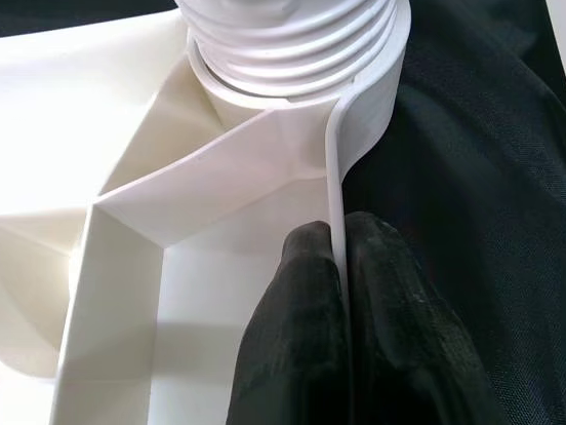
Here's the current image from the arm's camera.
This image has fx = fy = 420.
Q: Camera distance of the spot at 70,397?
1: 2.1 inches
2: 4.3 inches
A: 2: 4.3 inches
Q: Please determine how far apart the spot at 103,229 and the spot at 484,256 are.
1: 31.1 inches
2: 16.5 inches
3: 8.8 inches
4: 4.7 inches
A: 4: 4.7 inches
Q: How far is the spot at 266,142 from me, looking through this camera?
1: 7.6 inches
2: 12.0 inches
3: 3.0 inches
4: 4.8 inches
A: 4: 4.8 inches
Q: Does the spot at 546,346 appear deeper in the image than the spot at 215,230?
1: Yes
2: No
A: 2: No
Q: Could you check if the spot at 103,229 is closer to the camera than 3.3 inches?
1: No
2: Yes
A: 1: No
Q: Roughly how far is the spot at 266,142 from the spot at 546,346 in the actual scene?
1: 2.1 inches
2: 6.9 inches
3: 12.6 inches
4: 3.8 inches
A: 4: 3.8 inches
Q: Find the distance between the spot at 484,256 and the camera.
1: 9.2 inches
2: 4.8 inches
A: 2: 4.8 inches
